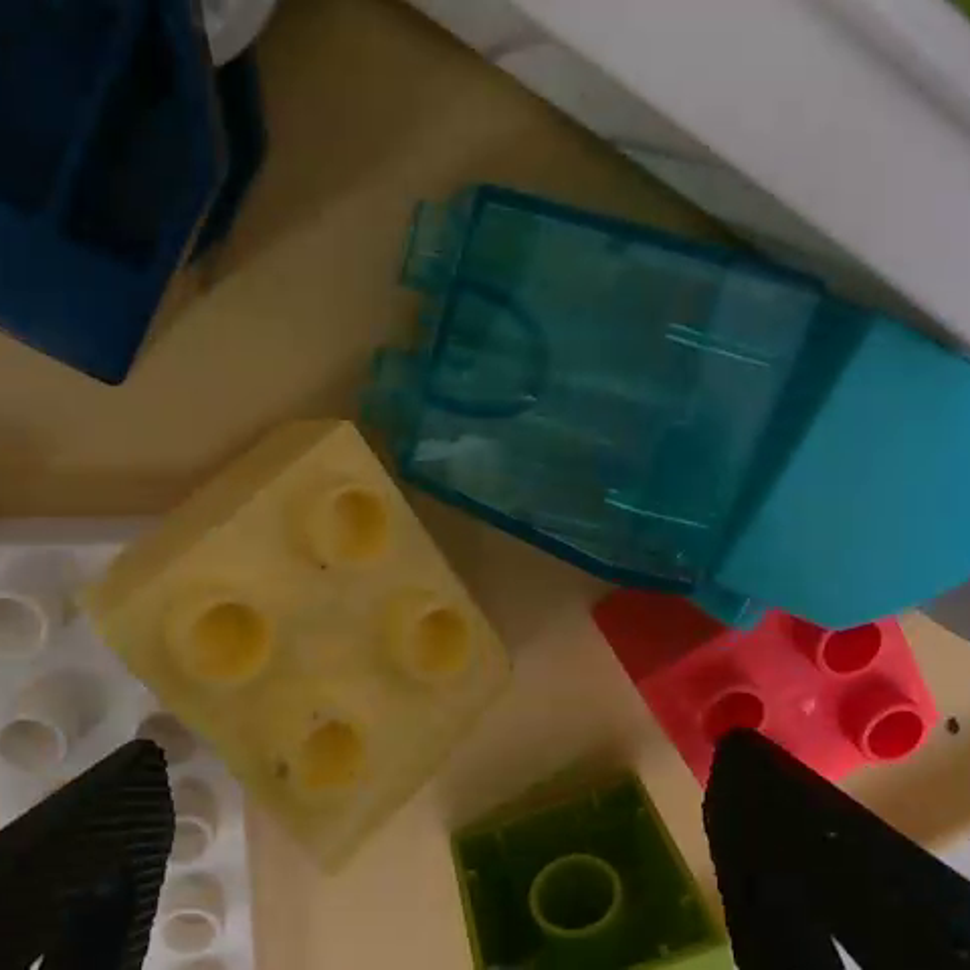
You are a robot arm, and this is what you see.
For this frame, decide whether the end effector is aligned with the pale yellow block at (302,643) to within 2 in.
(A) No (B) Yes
B
